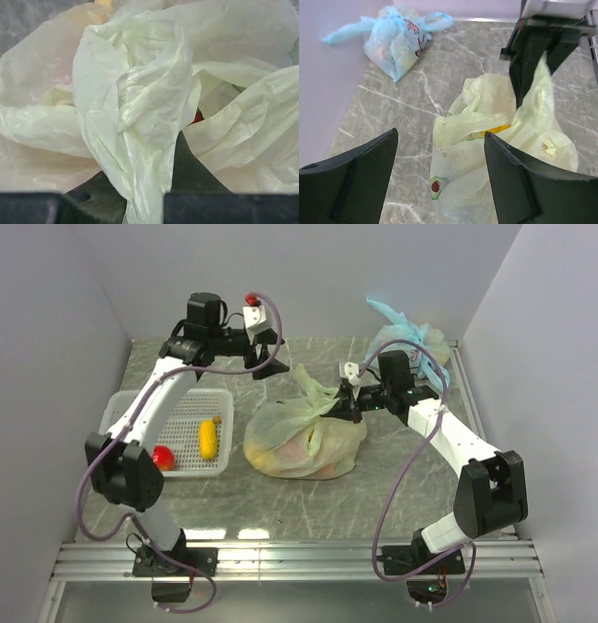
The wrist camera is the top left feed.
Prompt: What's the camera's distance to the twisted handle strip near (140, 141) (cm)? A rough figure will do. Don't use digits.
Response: Eleven centimetres.

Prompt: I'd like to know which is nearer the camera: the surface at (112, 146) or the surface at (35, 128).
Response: The surface at (112, 146).

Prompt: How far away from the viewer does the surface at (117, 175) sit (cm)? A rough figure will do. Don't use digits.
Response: Nine centimetres.

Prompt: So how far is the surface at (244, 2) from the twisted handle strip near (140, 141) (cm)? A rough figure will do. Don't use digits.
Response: Nineteen centimetres.

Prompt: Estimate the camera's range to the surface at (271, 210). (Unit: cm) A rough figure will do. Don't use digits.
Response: Three centimetres.

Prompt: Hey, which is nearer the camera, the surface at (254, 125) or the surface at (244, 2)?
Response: The surface at (254, 125).

